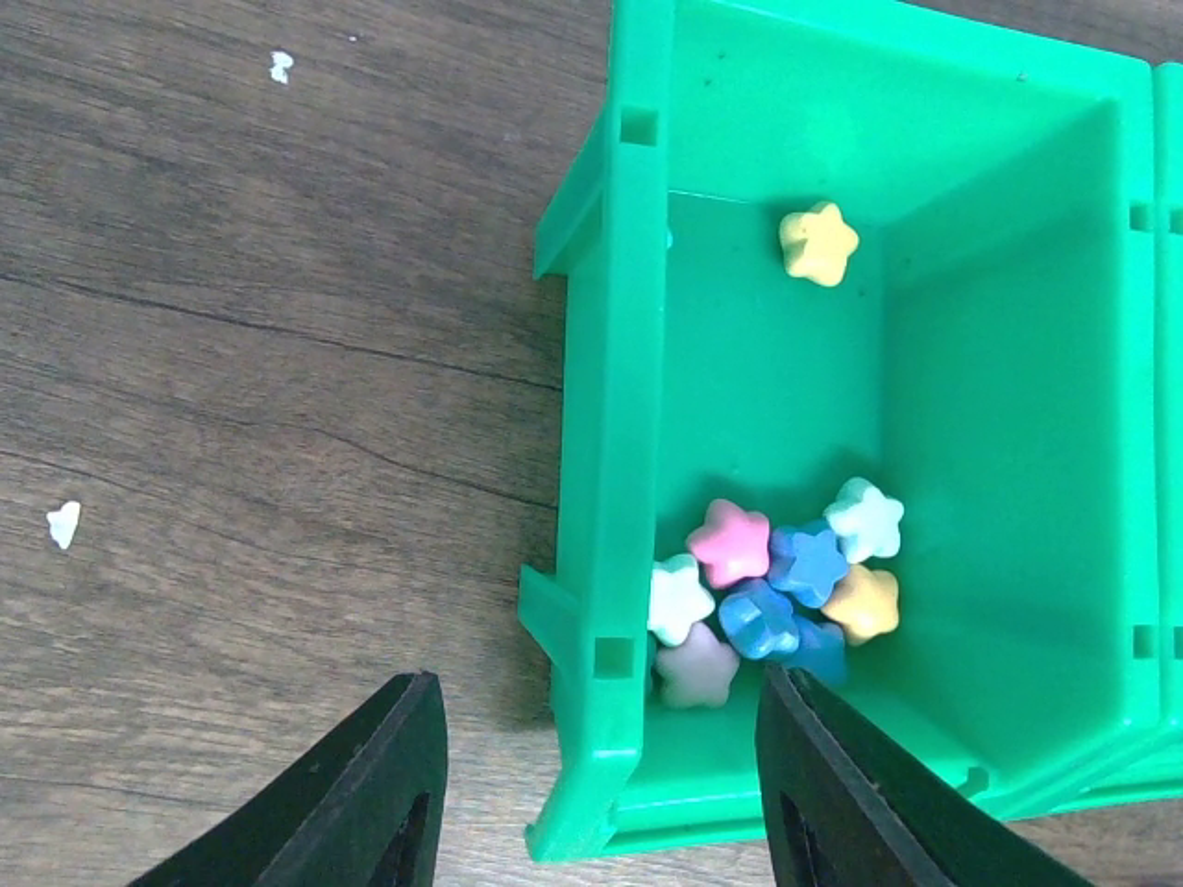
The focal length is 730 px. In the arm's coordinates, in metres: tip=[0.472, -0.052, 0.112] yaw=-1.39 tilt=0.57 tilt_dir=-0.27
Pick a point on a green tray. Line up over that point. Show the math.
Green tray: at (975, 368)
Going straight down, the gripper lands at: (562, 672)
Gap right in the image ≈ 0.117 m
Gap up in the image ≈ 0.062 m
Image right, in the arm's axes = (cos(yaw), sin(yaw)) = (cos(-1.39), sin(-1.39)) = (0.180, -0.984)
Image up, in the arm's axes = (-sin(yaw), cos(yaw)) = (0.984, 0.180)
Move = gap right × image right + gap up × image up = 0.117 × (0.180, -0.984) + 0.062 × (0.984, 0.180) = (0.082, -0.104) m
Goal = tip + move = (0.472, -0.052) + (0.082, -0.104) = (0.554, -0.156) m
Distance to move = √(0.082² + (-0.104)²) = 0.132 m
Lined up before moving (within 0.02 m)? 0.132 ≥ 0.02, so no
